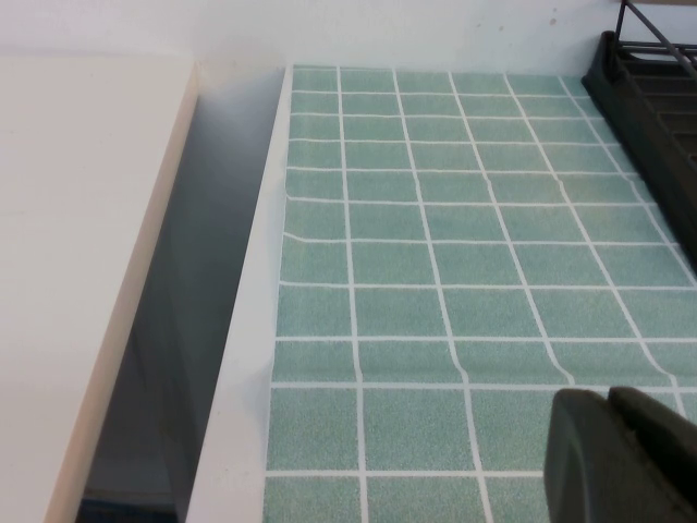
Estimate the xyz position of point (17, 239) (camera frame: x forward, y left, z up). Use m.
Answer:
(0.392, 0.195, 0.017)

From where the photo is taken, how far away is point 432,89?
581 mm

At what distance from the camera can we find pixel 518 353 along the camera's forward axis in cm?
34.1

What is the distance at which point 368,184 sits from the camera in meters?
0.461

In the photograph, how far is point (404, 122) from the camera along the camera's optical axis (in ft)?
1.753

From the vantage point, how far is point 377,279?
383mm

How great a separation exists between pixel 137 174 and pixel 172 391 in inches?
16.17

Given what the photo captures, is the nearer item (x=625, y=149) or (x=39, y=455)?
(x=39, y=455)

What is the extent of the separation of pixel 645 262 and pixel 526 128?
0.173m

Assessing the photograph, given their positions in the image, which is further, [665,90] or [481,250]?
[665,90]

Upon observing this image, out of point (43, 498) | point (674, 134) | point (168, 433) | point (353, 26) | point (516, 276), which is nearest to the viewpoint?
point (43, 498)

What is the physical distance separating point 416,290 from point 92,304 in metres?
0.176

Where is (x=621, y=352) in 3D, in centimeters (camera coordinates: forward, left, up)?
(34.5, -14.0, -4.4)

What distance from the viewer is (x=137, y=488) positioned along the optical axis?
0.911 m

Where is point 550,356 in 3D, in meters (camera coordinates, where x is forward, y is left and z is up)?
(0.340, -0.102, -0.045)

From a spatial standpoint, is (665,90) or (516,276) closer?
(516,276)

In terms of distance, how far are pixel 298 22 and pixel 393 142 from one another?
0.152 meters

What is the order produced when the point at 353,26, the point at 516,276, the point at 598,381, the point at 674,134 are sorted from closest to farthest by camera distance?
the point at 598,381 → the point at 516,276 → the point at 674,134 → the point at 353,26

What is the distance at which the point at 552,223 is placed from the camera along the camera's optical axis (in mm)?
433

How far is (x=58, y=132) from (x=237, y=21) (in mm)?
182

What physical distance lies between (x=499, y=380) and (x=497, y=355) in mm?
18

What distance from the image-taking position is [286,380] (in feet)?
1.043

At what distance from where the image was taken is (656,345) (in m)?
0.351
